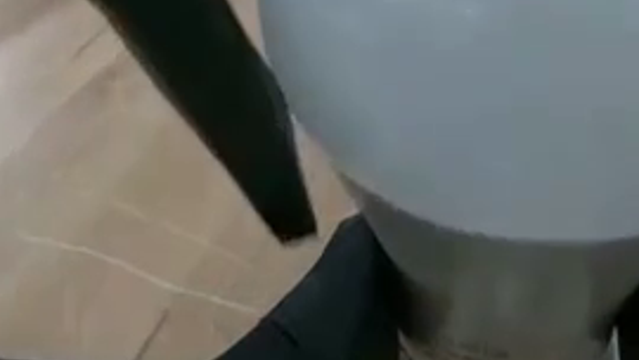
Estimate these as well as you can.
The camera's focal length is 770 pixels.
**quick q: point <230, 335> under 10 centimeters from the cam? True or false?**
false

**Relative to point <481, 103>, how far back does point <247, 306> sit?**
The gap is 15.6 centimeters.

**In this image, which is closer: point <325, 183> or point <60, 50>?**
Point <325, 183>, I think.

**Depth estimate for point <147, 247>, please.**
Looks like 23.6 centimeters.

